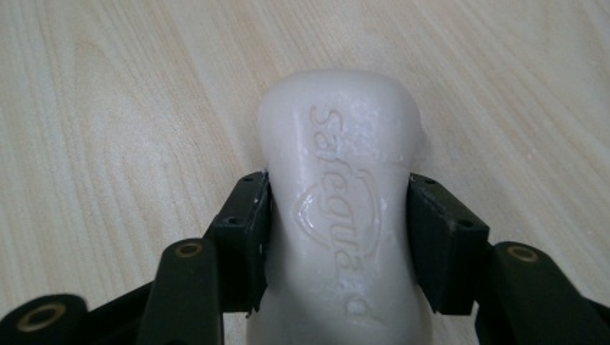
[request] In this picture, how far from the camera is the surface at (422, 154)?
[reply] The surface at (422, 154) appears at a camera distance of 11.8 cm.
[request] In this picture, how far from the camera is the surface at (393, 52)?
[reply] The surface at (393, 52) appears at a camera distance of 12.6 cm.
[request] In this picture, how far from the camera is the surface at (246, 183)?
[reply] The surface at (246, 183) appears at a camera distance of 8.7 cm.
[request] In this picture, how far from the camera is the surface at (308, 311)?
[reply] The surface at (308, 311) appears at a camera distance of 7.0 cm.
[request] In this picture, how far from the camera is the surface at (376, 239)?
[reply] The surface at (376, 239) appears at a camera distance of 7.6 cm.
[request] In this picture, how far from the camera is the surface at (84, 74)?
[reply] The surface at (84, 74) appears at a camera distance of 12.4 cm.
